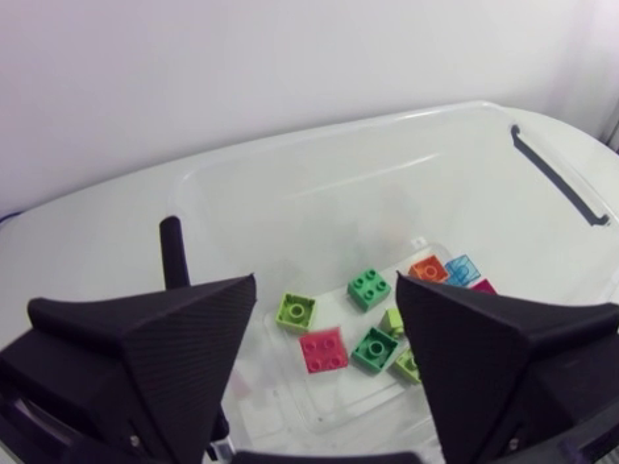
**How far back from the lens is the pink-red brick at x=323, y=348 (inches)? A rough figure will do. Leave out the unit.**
9

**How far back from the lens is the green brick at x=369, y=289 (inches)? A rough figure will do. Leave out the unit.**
11

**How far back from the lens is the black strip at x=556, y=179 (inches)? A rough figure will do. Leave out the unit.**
8

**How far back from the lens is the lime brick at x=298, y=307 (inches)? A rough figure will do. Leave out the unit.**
11

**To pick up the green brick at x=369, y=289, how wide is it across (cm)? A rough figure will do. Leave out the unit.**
4

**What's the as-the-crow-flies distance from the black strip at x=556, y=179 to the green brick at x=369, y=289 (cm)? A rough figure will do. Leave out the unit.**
20

